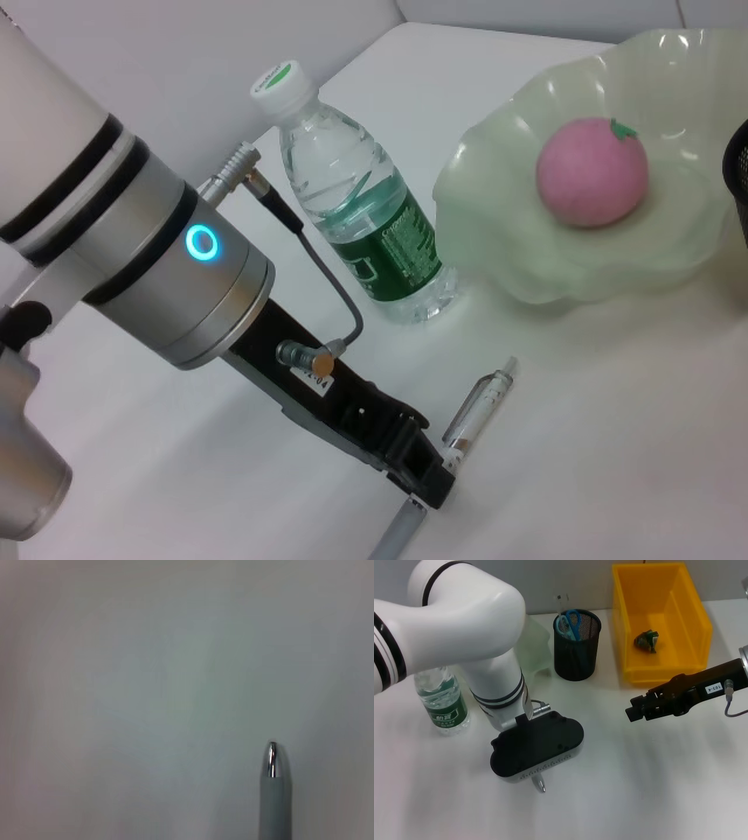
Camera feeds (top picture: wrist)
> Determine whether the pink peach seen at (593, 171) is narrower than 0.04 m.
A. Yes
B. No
B.
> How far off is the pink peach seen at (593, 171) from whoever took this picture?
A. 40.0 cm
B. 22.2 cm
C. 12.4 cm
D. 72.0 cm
A.
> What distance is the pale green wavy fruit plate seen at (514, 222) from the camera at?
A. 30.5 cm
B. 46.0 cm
B.
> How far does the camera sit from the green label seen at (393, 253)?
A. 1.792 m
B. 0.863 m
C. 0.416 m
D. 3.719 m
C.
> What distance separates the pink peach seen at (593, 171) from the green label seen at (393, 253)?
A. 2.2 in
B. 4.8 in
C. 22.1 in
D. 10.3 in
B.
